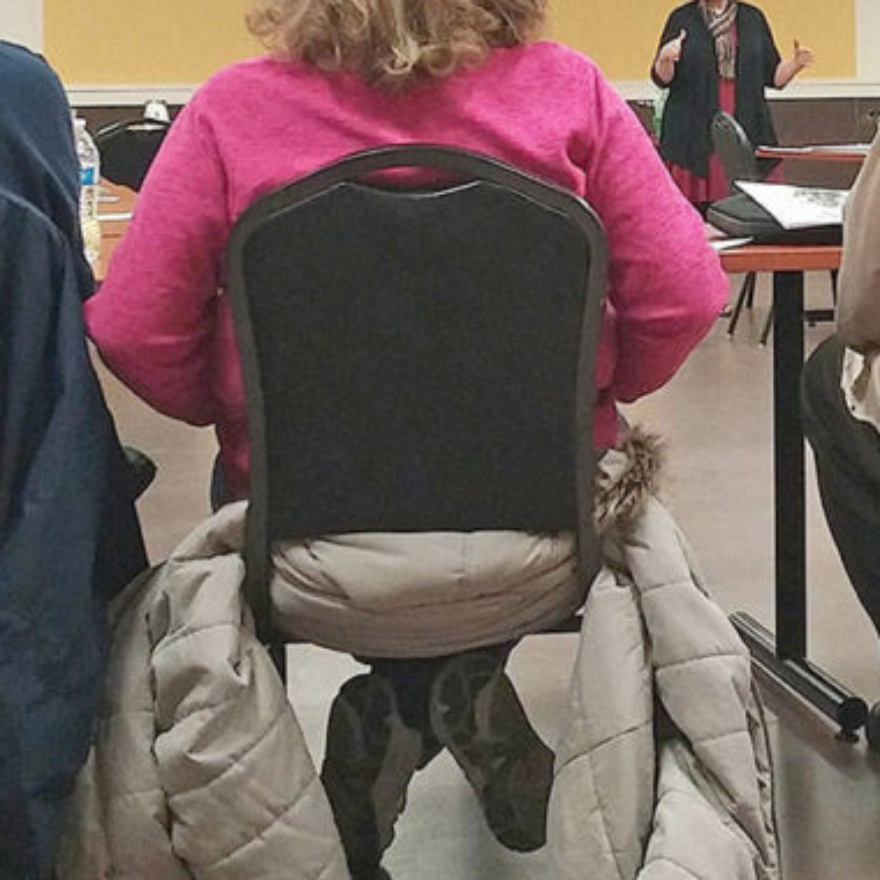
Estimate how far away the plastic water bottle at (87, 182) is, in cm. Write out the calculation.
Edges: (83, 118), (93, 270)
Physical span: about 29.5 cm
Span in the image = sqrt((93 - 83)^2 + (270 - 118)^2) = 152 px
Focal length: about 2010 px
Distance = focal length * physical span / span in the image = 2010 * 29.5 / 152 = 390.1 cm
